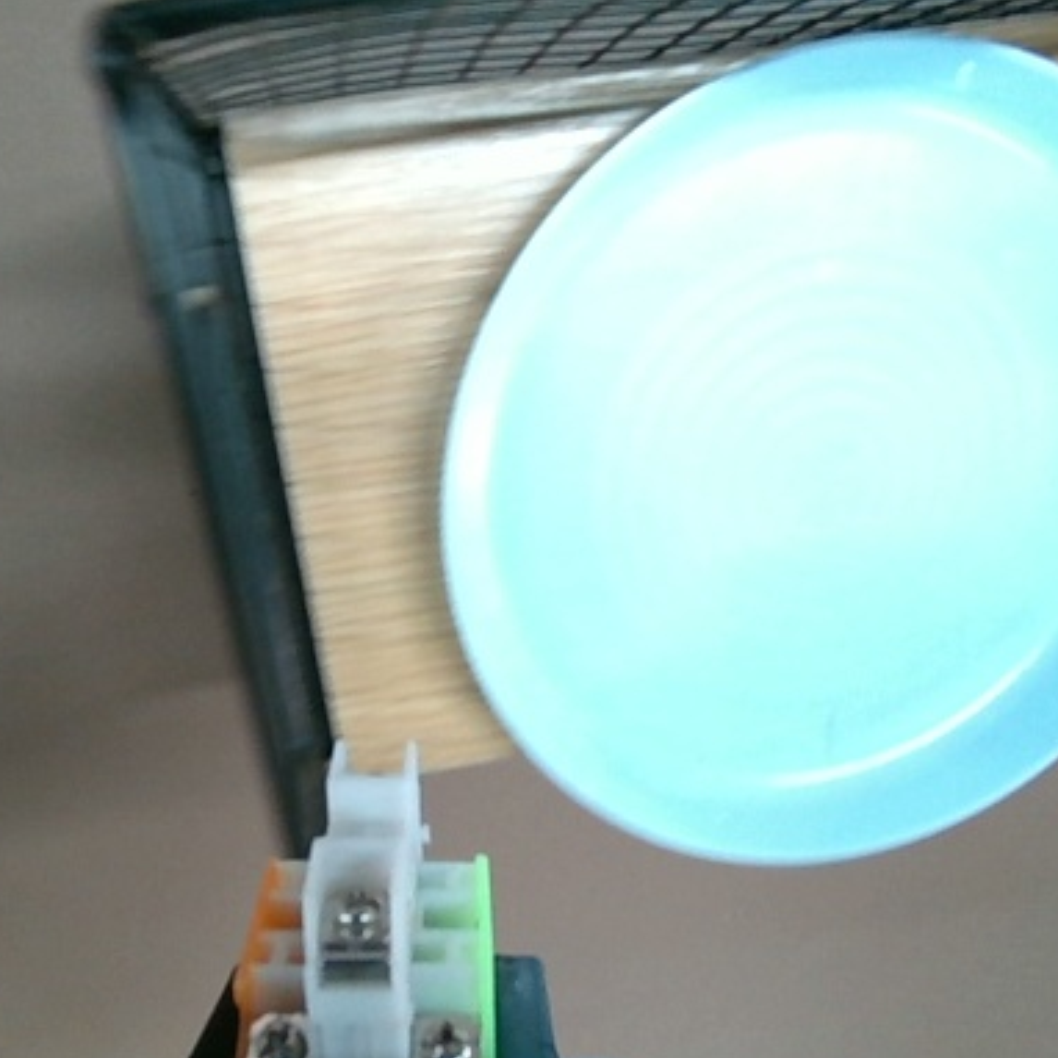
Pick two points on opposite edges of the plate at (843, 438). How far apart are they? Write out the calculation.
Physical size ~ 18.3 cm
Edges: (638, 831), (1043, 62)
Apparent size = sqrt((1043 - 638)**2 + (831 - 62)**2) = 869 px
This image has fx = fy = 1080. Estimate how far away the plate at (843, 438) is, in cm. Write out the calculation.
Depth = focal length * physical size / apparent size = 1080 * 18.3 / 869 = 22.7 cm
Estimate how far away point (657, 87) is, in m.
0.218
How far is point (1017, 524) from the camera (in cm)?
26.1
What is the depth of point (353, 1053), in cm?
11.2
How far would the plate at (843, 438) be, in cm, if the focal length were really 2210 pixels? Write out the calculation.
Depth = focal length * physical size / apparent size = 2210 * 18.3 / 869 = 46.5 cm
